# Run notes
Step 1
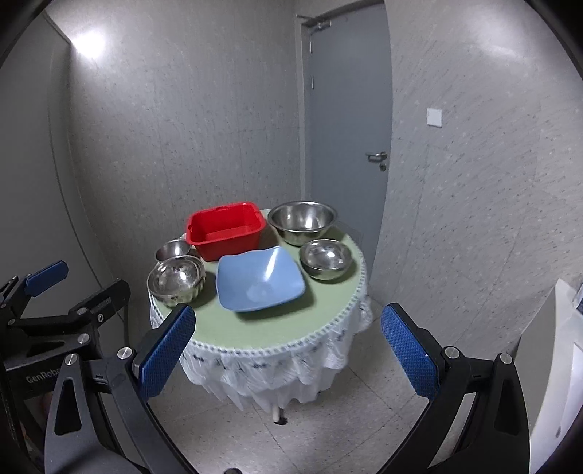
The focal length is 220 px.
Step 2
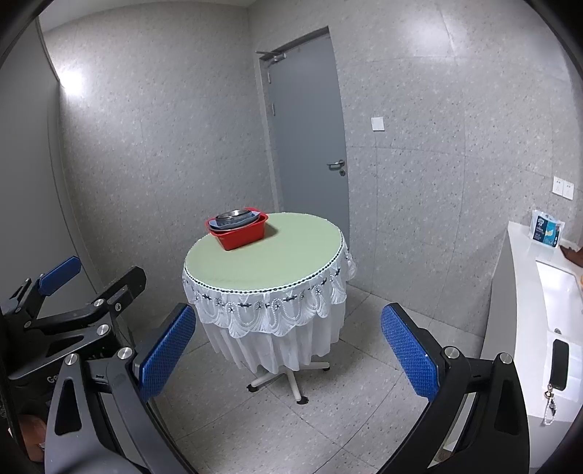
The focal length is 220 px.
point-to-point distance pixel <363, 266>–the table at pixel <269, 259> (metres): 1.167
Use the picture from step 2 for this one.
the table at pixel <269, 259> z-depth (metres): 0.734
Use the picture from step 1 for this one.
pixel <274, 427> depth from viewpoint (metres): 0.813
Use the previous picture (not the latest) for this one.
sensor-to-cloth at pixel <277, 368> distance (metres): 0.390
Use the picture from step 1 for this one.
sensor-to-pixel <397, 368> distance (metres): 1.059
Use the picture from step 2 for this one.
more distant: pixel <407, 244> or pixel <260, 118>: pixel <260, 118>
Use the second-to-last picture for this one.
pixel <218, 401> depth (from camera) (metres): 0.928
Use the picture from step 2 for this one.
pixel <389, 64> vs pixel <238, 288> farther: pixel <389, 64>
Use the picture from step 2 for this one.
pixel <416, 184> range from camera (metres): 1.114
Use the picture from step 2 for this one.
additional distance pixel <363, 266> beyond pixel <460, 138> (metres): 0.904
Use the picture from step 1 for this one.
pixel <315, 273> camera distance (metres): 0.488
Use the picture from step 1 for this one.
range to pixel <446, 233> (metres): 0.968
